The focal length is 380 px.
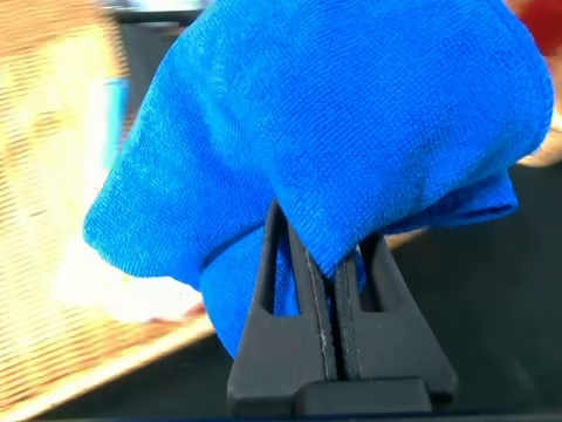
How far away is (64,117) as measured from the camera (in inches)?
12.80

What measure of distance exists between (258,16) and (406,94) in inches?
1.83

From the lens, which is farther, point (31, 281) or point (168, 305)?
point (31, 281)

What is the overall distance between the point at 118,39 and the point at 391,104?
28.5 cm

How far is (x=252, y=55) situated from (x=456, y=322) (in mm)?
255

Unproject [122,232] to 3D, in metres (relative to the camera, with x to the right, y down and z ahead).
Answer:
(-0.053, 0.007, 0.128)

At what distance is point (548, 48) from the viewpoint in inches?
9.94

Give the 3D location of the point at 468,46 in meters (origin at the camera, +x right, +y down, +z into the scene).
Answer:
(0.046, -0.040, 0.092)

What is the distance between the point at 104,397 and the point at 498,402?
289mm

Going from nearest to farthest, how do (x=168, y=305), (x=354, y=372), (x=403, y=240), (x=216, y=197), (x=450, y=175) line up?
(x=354, y=372) < (x=450, y=175) < (x=216, y=197) < (x=168, y=305) < (x=403, y=240)

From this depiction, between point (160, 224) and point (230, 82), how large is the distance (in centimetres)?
5.2

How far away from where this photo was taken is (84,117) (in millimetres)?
324

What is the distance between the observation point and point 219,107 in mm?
112

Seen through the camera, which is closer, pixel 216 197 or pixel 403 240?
pixel 216 197

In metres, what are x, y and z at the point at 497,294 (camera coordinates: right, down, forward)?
(0.162, 0.063, 0.281)

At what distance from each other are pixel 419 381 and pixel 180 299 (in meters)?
0.223

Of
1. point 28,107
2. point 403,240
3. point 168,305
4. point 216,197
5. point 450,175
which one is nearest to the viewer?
point 450,175

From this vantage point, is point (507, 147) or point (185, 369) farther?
point (185, 369)

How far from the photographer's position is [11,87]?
33.2 cm

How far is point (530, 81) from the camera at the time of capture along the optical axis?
9.3 cm

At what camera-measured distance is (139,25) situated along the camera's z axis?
0.980ft

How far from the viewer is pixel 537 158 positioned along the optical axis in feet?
0.970

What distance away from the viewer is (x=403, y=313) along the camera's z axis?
83 millimetres
